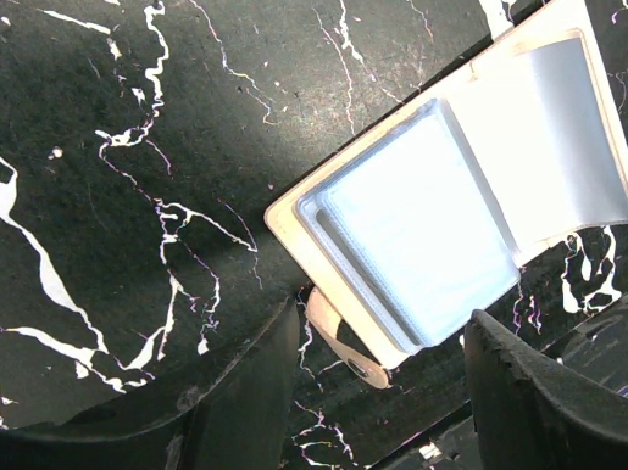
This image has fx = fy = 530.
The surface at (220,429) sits 0.08 m from the camera.
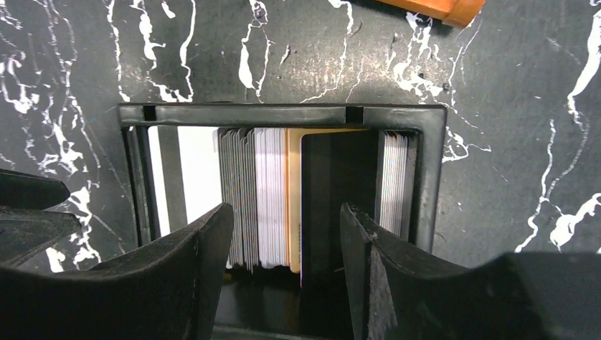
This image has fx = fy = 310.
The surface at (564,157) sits 0.18 m from the camera.
